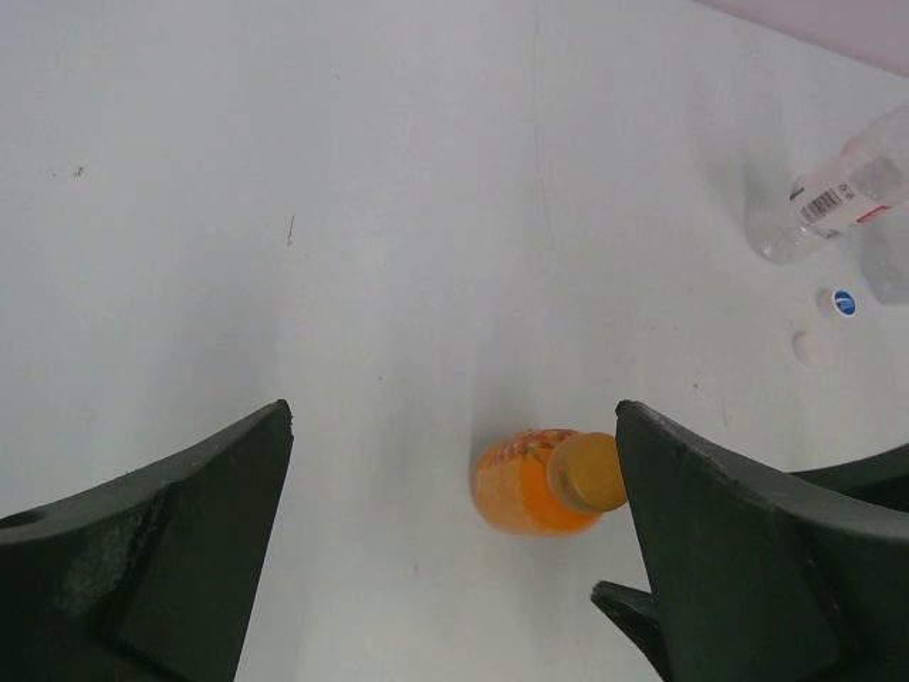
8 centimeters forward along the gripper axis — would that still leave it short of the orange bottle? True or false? false
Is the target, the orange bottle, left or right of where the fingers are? Right!
